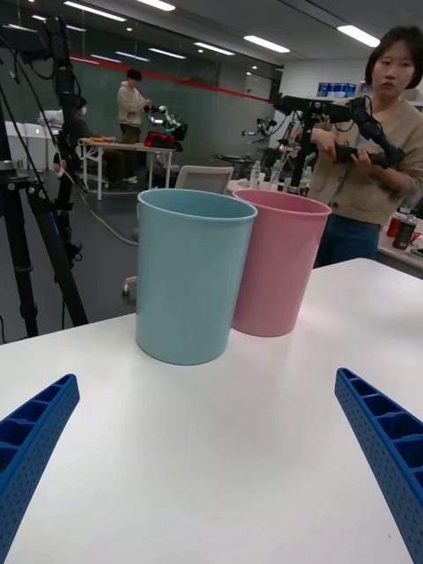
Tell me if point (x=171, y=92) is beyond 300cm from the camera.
Yes.

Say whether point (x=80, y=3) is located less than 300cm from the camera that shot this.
No.

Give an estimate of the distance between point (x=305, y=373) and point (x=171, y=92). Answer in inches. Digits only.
217.9

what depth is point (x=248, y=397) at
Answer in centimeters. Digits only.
42.2

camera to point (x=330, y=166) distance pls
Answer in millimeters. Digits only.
1346

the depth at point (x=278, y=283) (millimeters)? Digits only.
509

